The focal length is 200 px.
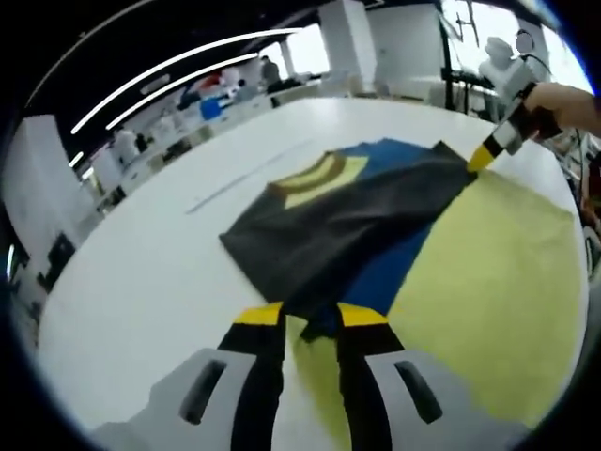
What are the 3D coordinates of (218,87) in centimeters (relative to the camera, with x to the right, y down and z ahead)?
(-261.6, -388.9, 444.4)

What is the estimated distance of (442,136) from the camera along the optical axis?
0.308 m

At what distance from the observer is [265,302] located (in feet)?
0.509

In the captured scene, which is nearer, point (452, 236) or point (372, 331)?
point (372, 331)

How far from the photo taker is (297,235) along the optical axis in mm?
198

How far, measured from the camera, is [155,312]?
0.163m

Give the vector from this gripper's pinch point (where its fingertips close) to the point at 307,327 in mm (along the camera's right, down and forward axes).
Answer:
(2, 24, 1)

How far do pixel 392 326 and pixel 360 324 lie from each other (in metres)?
0.049

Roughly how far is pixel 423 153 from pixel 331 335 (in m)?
0.283

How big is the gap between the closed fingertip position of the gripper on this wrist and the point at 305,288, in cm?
2.4

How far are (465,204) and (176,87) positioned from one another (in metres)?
6.641

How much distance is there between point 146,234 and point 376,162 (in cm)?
44.0

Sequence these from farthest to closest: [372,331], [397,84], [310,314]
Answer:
1. [397,84]
2. [310,314]
3. [372,331]

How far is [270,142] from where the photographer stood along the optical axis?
0.462m

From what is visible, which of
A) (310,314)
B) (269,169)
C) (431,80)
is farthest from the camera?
(431,80)

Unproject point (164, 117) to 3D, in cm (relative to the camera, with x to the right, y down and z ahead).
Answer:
(-406.0, -292.3, 400.3)

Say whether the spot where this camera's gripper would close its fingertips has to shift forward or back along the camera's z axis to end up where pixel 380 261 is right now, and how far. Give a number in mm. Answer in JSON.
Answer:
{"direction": "forward", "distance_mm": 30}

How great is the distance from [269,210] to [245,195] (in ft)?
0.243

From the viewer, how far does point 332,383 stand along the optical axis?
0.095 metres

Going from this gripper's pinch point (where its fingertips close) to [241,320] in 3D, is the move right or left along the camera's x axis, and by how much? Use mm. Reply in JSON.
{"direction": "left", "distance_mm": 30}

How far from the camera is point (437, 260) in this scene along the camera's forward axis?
0.141m

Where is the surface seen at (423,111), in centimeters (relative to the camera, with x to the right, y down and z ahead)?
(34.3, -32.6, 45.5)

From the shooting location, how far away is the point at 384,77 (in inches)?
119.22

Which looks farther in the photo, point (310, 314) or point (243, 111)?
point (243, 111)

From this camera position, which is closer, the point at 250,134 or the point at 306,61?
the point at 250,134

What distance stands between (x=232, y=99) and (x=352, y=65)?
3.131m

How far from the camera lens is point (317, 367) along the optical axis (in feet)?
0.346
